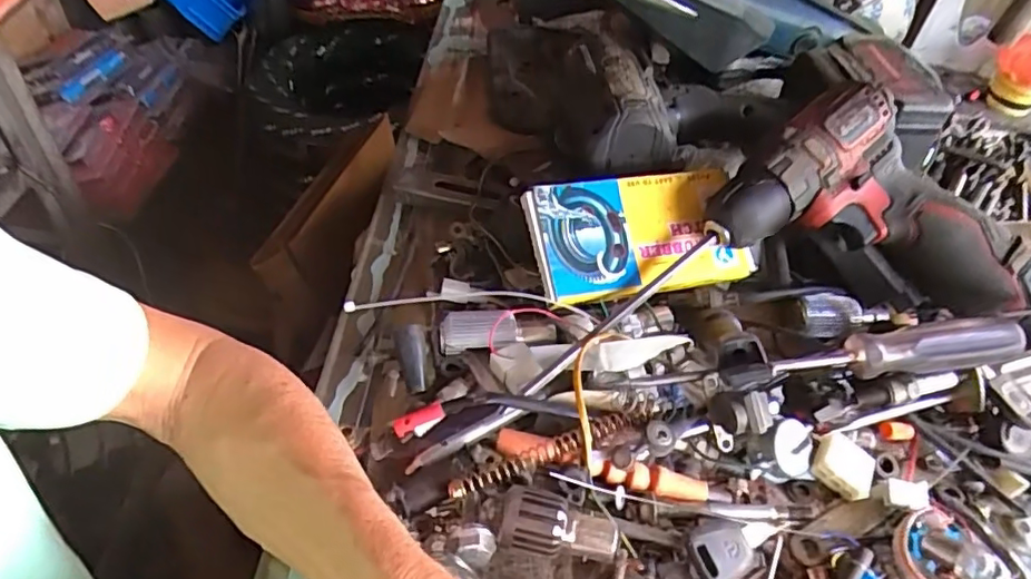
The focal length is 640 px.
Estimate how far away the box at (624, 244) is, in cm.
40.5
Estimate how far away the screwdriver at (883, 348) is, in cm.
36.1
